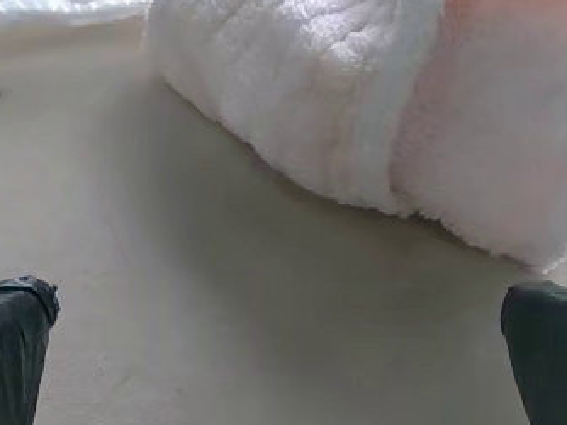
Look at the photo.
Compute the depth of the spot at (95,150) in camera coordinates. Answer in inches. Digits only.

7

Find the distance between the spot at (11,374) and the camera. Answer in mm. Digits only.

78

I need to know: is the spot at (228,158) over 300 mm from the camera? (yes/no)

No

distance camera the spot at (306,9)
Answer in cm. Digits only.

16

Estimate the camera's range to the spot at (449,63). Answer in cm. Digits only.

14

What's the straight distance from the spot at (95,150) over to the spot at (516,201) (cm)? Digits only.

11

